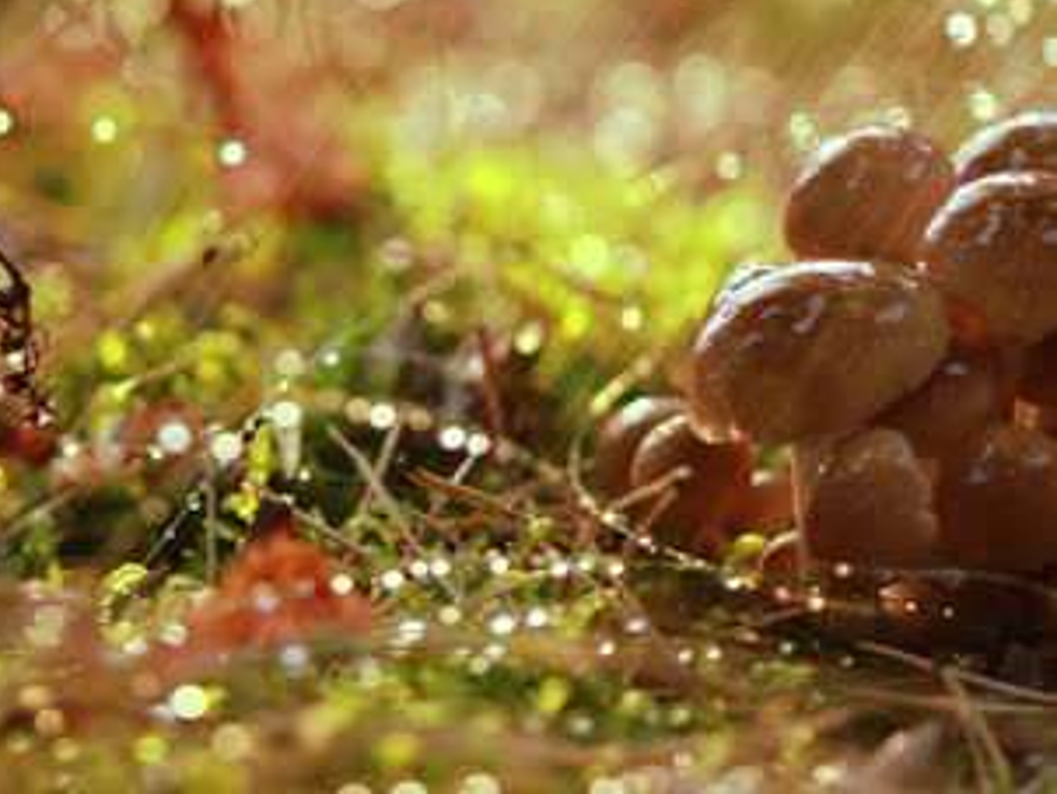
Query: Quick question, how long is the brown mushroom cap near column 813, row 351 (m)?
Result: Estimated 0.032 metres.
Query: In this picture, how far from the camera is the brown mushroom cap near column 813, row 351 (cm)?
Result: Estimated at 37.4 centimetres.
